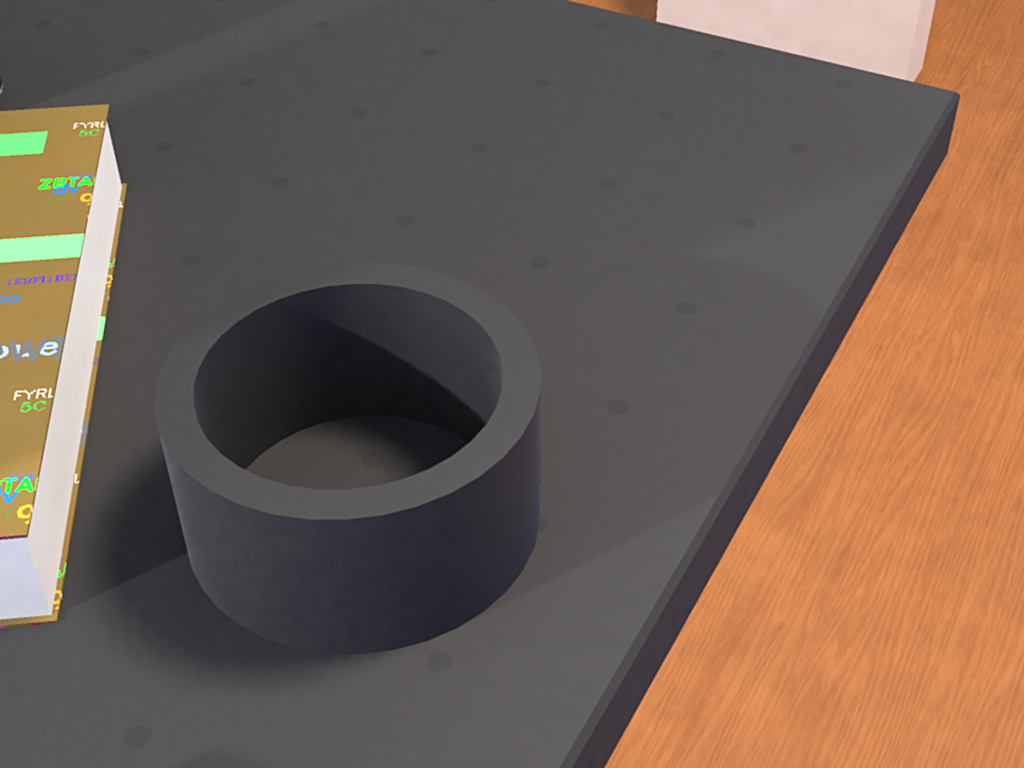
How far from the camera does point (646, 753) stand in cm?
122.6

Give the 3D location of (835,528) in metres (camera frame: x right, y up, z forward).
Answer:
(0.317, -0.142, 1.415)

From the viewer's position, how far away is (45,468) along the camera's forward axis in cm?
36.7

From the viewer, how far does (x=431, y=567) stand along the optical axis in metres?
0.34

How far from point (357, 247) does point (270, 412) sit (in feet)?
0.31

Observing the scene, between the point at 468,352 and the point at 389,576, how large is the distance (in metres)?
0.07

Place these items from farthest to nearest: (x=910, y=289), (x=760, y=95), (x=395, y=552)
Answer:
(x=910, y=289), (x=760, y=95), (x=395, y=552)

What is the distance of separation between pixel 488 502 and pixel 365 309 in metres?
0.08

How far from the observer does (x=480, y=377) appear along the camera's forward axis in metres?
0.38

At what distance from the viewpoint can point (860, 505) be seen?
1.44 metres

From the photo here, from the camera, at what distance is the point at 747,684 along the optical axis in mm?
1277

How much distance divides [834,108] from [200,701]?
1.076 feet

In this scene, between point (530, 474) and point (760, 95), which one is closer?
point (530, 474)

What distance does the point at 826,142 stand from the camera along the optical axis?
521 mm

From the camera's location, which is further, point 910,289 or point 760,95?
point 910,289

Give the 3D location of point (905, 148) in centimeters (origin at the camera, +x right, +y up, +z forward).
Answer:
(14.1, 8.4, 51.7)

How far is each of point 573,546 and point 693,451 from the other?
49 millimetres

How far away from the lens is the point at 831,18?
197.8cm

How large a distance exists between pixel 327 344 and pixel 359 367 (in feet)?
0.04

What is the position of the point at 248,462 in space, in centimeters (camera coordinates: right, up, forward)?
(-7.3, -2.2, 40.0)

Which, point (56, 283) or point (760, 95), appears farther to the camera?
point (760, 95)

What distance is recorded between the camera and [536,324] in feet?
1.46

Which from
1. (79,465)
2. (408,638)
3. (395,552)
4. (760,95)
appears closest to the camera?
(395,552)
